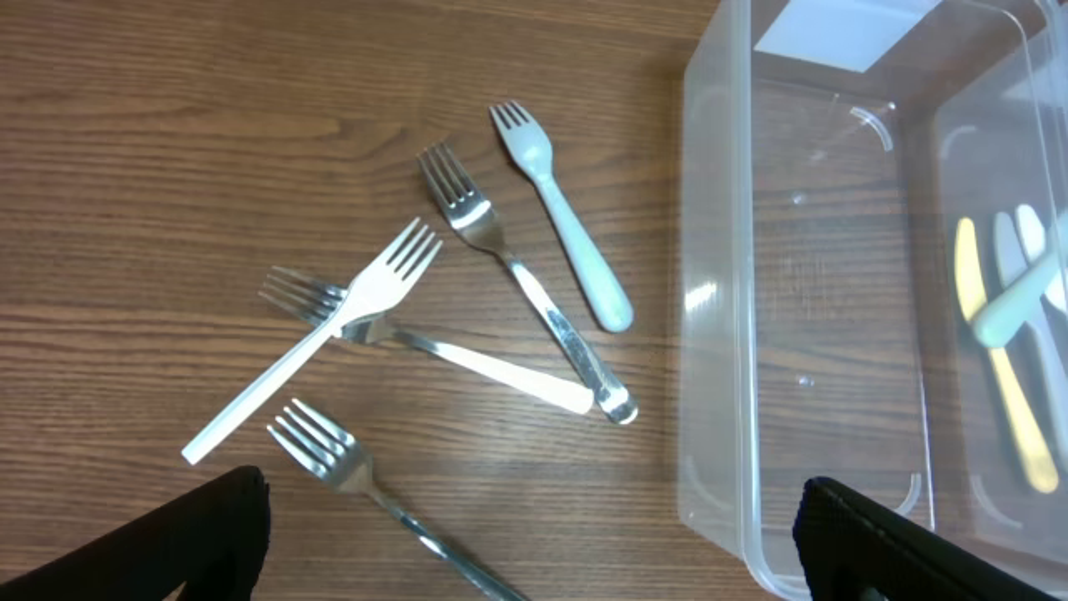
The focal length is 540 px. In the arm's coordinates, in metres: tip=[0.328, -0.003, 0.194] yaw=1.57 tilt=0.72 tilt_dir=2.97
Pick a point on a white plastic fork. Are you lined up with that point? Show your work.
White plastic fork: at (528, 144)
Where the gripper would land, going straight down: (475, 455)
Offset right in the picture ≈ 0.024 m
Offset up in the picture ≈ 0.181 m
Picture right, in the arm's axes = (cos(yaw), sin(yaw)) = (cos(1.57), sin(1.57)) = (0.001, 1.000)
Picture up, in the arm's axes = (-sin(yaw), cos(yaw)) = (-1.000, 0.001)
Move = offset right × picture right + offset up × picture up = 0.024 × (0.001, 1.000) + 0.181 × (-1.000, 0.001) = (-0.181, 0.024) m
Target = tip + move = (0.328, -0.003) + (-0.181, 0.024) = (0.147, 0.021) m
Distance to move = √((-0.181)² + 0.024²) = 0.183 m
Lined up (within 0.02 m)? 0.183 ≥ 0.02, so no
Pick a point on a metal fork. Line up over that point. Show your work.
Metal fork: at (464, 206)
Where the gripper would land, going straight down: (475, 455)
Offset right in the picture ≈ -0.012 m
Offset up in the picture ≈ 0.140 m
Picture right, in the arm's axes = (cos(yaw), sin(yaw)) = (cos(1.57), sin(1.57)) = (0.001, 1.000)
Picture up, in the arm's axes = (-sin(yaw), cos(yaw)) = (-1.000, 0.001)
Move = offset right × picture right + offset up × picture up = -0.012 × (0.001, 1.000) + 0.140 × (-1.000, 0.001) = (-0.140, -0.012) m
Target = tip + move = (0.328, -0.003) + (-0.140, -0.012) = (0.188, -0.015) m
Distance to move = √((-0.140)² + (-0.012)²) = 0.141 m
Lined up before the move (within 0.02 m)? 0.141 ≥ 0.02, so no
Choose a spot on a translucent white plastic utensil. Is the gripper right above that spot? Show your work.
Translucent white plastic utensil: at (1028, 224)
Where the gripper would land, going straight down: (475, 455)
Offset right in the picture ≈ 0.309 m
Offset up in the picture ≈ 0.131 m
Picture right, in the arm's axes = (cos(yaw), sin(yaw)) = (cos(1.57), sin(1.57)) = (0.001, 1.000)
Picture up, in the arm's axes = (-sin(yaw), cos(yaw)) = (-1.000, 0.001)
Move = offset right × picture right + offset up × picture up = 0.309 × (0.001, 1.000) + 0.131 × (-1.000, 0.001) = (-0.131, 0.309) m
Target = tip + move = (0.328, -0.003) + (-0.131, 0.309) = (0.197, 0.306) m
Distance to move = √((-0.131)² + 0.309²) = 0.336 m
Lined up (within 0.02 m)? 0.336 ≥ 0.02, so no
